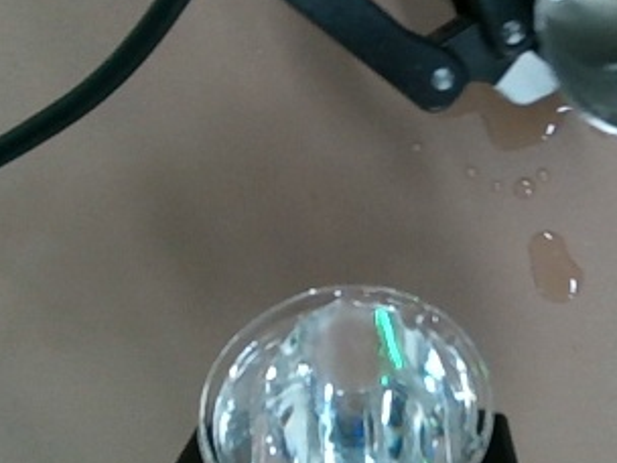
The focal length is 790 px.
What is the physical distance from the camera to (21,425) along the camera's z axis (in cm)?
36.9

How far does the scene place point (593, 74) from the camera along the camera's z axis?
6.17 inches

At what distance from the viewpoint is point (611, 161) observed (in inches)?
10.95

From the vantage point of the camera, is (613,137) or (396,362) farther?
(613,137)

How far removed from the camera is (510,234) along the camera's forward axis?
296mm

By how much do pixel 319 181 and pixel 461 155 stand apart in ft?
0.180

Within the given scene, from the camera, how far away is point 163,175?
31.0cm

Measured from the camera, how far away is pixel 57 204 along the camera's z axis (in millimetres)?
323

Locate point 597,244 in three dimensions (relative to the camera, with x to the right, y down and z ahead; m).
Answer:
(0.111, 0.005, 0.292)

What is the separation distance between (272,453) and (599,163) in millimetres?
184

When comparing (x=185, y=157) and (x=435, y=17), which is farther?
(x=185, y=157)

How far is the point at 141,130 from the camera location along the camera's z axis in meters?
0.304

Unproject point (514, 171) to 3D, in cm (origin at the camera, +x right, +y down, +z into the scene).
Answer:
(7.7, -2.2, 28.6)

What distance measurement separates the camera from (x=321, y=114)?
0.951ft

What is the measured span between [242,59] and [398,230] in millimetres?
87

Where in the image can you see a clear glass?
[346, 443]

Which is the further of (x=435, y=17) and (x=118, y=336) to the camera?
(x=118, y=336)

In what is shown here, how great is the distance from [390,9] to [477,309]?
12.3 cm
